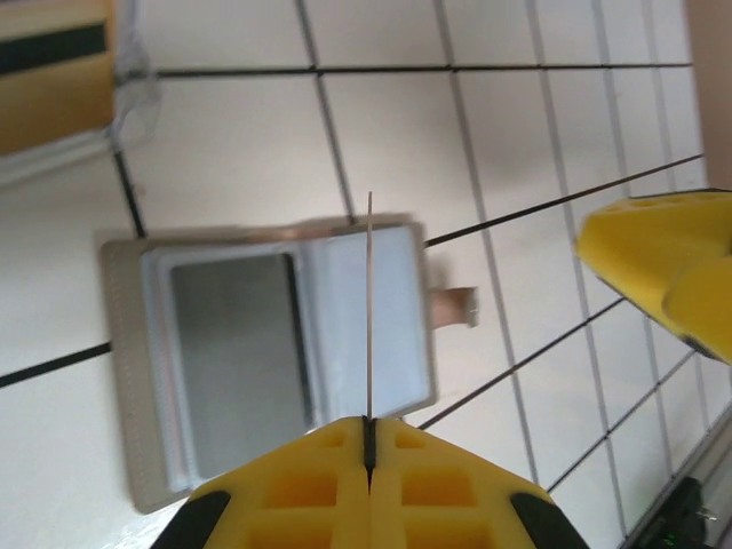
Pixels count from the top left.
Q: Find the distance between point [506, 24] and the camera. (in inches)
A: The depth is 12.3 inches.
Q: Find the distance between point [621, 272] and the camera. (in inches)
A: The depth is 6.4 inches.
Q: Find the distance between point [562, 92] and the camera. (in inches)
A: The depth is 13.7 inches.
Q: Find the distance between point [101, 118] and the camera. (in inches)
A: The depth is 6.4 inches.
Q: Find the distance between point [288, 376] and the camera. (in inches)
A: The depth is 7.9 inches.
Q: Find the distance between point [291, 490] and the camera. (in inches)
A: The depth is 2.8 inches.
Q: depth from camera for point [471, 424]
(in inches)
A: Maybe 11.1 inches.
Q: I need the actual distance from point [288, 376] to point [562, 92], not the on-screen one. (in inches)
A: About 12.0 inches, straight-line.
